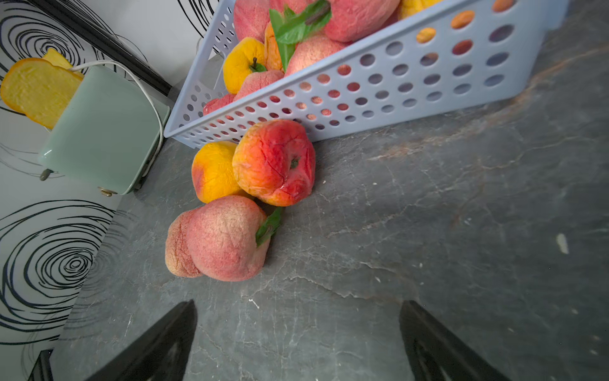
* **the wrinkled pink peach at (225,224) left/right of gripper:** left
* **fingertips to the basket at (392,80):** 134 millimeters
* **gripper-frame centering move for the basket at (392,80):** right by 58 millimeters, up by 85 millimeters
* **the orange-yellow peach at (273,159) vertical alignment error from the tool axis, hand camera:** up by 35 millimeters
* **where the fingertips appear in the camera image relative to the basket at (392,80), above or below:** below
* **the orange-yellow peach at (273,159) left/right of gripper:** left
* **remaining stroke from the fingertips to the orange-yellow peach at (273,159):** 89 millimeters
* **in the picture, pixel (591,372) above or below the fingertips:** below
